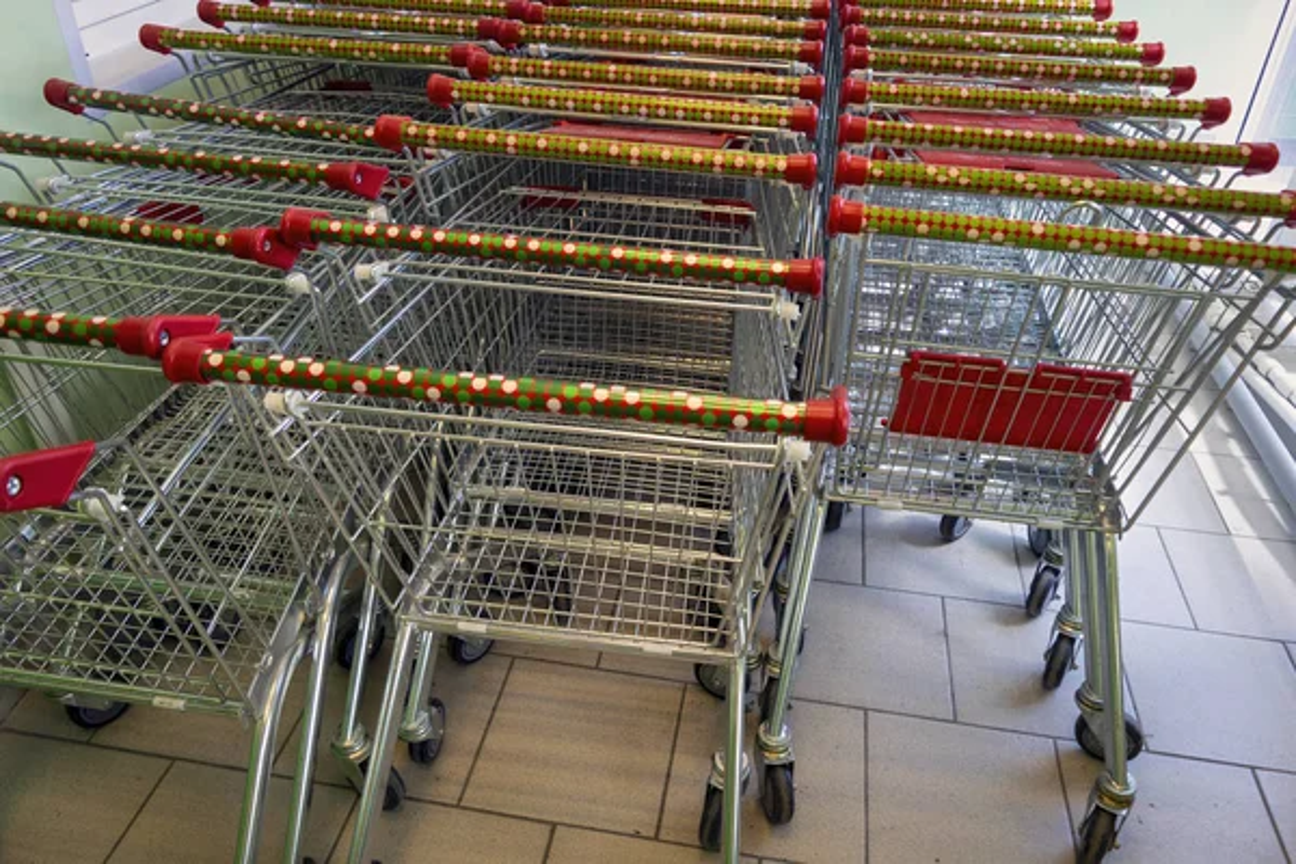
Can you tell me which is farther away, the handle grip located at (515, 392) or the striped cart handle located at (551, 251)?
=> The striped cart handle lies farther out.
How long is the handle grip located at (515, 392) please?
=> Roughly 0.550m at its longest.
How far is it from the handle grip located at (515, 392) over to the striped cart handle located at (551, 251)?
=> My estimate is 0.202m.
